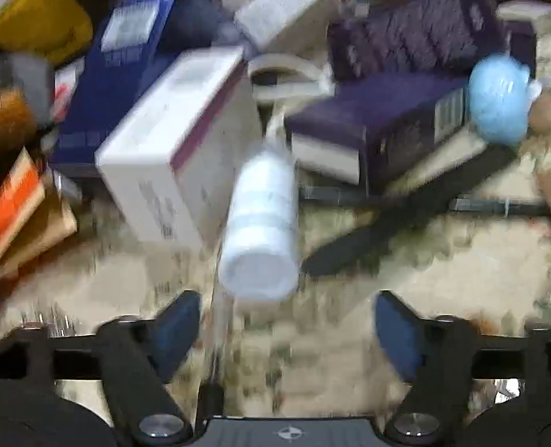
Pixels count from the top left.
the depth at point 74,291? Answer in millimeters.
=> 222 millimeters.
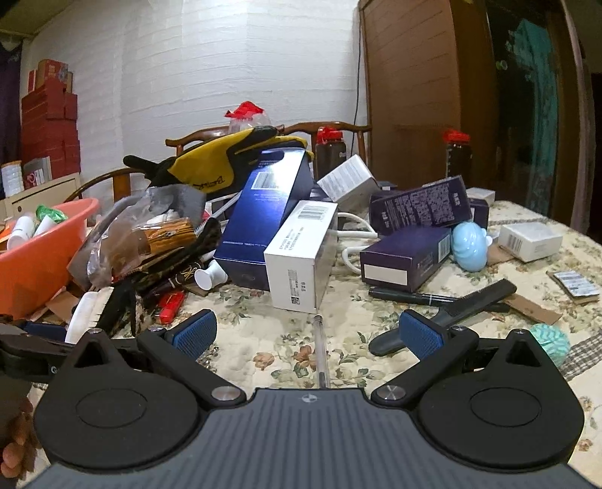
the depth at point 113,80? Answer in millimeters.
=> 1172 millimeters.
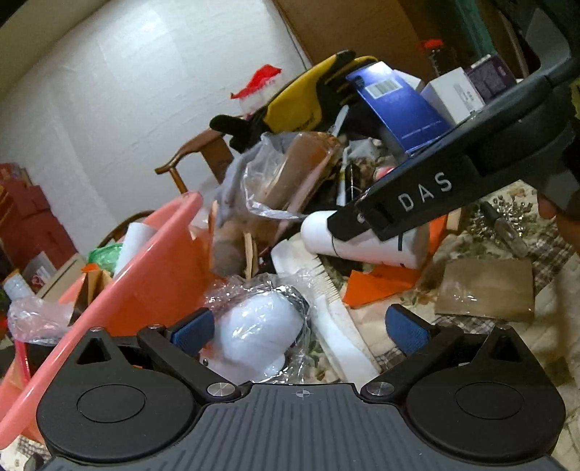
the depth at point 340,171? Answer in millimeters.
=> 310 millimeters.
